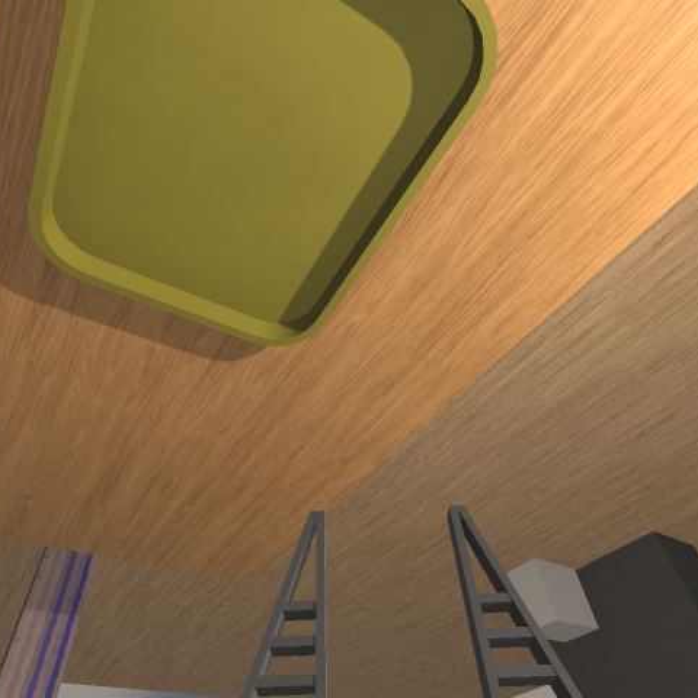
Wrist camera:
What is the fingertip distance to pixel <111, 76>? Tell me briefly.
Pixel <111, 76> sits 306mm from the gripper's fingertips.

Operator check: pixel <194, 356> left or right of TCP? Use a full sentence.
In the photo, pixel <194, 356> is found to the left of the gripper.

The tray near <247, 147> — how far ahead of the fingertips along the approach axis? Use a full sentence.
Measured along the approach axis, the fingertips are short of the tray by 276mm.

Looking at the image, how far left or right of the fingertips is the tray? Use a full sentence.
Relative to the jaws, the side-to-side position of the tray is 62mm to the left.

